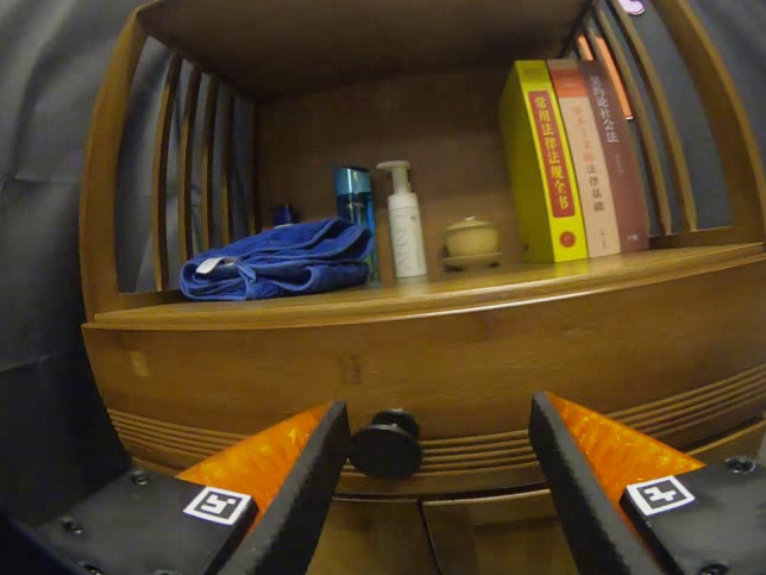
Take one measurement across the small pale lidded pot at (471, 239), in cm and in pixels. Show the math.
Physical size ≈ 7.6 cm
Edges: (443, 246), (500, 240)
Size in the image = sqrt((500 - 443)^2 + (246 - 240)^2) = 57 px
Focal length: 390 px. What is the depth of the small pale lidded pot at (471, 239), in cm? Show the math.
Depth = focal length * physical size / size in the image = 390 * 7.6 / 57 = 52.0 cm
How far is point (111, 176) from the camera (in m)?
0.28
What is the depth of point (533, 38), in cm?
51.2
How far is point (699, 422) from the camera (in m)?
0.20
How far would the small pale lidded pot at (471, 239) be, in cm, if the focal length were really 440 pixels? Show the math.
Depth = focal length * physical size / size in the image = 440 * 7.6 / 57 = 58.7 cm
